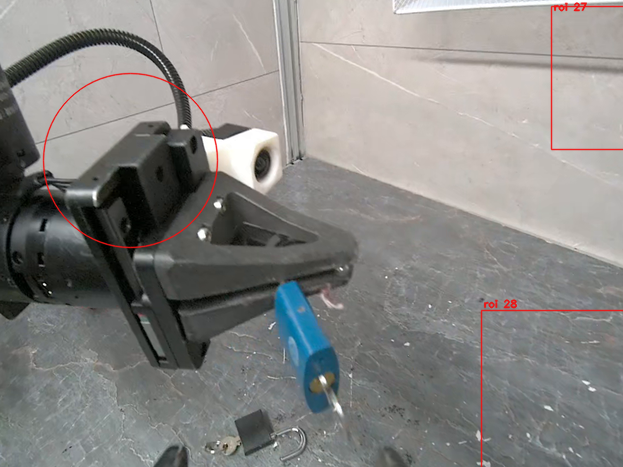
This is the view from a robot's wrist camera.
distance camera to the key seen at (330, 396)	14cm
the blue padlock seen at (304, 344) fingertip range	4cm
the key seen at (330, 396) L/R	Right
